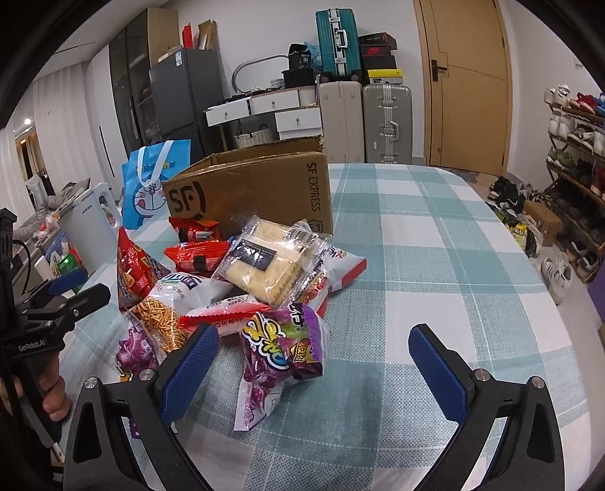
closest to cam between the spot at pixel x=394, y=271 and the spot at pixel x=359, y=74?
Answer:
Closer: the spot at pixel x=394, y=271
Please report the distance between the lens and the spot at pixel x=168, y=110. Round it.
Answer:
The depth is 1.56 m.
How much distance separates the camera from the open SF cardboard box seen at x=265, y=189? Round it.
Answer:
Looks like 0.23 m.
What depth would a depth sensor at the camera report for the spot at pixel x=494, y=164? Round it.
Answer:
Roughly 1.71 m from the viewpoint.
